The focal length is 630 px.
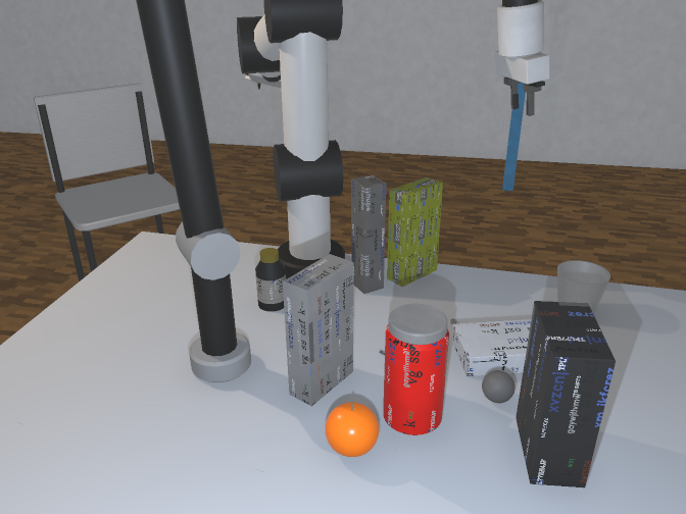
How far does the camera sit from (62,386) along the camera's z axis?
871mm

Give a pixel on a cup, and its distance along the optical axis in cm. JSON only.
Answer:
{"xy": [583, 275], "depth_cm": 103.4}

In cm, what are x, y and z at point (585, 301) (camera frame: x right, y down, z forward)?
(37.9, 6.9, 98.1)

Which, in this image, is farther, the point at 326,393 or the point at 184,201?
the point at 326,393

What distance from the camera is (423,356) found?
720mm

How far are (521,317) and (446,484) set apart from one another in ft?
1.262

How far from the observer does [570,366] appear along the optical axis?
0.634 m

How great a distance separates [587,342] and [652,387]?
0.286 metres

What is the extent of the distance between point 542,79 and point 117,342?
753 mm

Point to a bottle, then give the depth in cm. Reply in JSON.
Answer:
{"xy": [270, 280], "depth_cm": 101.1}

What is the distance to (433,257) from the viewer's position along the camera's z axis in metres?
1.138

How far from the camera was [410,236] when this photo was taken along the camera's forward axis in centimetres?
107.1

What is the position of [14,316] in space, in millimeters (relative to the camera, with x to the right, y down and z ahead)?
(-1361, 248, 2583)

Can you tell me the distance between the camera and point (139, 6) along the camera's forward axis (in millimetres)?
661

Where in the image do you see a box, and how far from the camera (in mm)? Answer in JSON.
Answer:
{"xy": [368, 233], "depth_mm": 1034}

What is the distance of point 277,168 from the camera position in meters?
1.064

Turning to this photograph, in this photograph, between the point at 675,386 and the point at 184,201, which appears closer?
the point at 184,201

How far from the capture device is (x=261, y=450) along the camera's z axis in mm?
762

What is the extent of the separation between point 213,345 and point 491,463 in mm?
394
